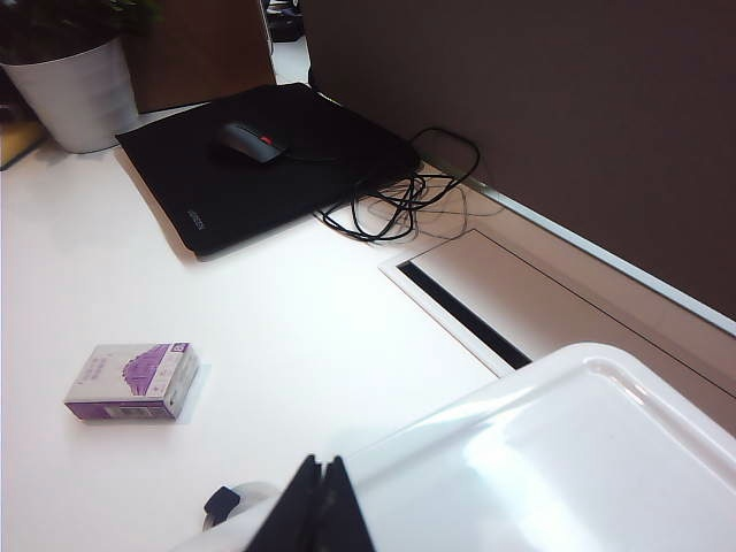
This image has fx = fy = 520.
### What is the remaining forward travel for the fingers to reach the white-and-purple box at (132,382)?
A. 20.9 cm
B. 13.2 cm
A

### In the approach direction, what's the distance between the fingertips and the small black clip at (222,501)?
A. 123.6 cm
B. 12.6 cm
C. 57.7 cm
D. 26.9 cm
B

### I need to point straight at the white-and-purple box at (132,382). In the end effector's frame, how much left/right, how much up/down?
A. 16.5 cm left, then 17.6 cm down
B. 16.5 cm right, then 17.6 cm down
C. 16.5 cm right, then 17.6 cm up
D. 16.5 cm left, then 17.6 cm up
A

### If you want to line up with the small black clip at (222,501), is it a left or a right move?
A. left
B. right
A

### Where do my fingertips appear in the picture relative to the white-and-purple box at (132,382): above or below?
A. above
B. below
B

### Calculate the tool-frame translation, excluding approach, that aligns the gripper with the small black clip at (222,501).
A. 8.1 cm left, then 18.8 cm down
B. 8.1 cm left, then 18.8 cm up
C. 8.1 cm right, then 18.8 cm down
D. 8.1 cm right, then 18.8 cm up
A

